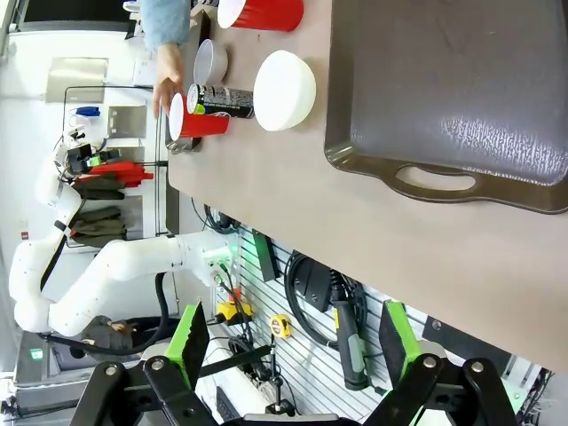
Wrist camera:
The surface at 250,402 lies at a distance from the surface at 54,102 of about 3.33 metres.
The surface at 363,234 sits 0.37 metres from the camera.
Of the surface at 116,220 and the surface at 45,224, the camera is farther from the surface at 116,220.
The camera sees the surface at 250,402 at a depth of 0.88 metres.
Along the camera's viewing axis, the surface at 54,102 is 2.56 metres out.
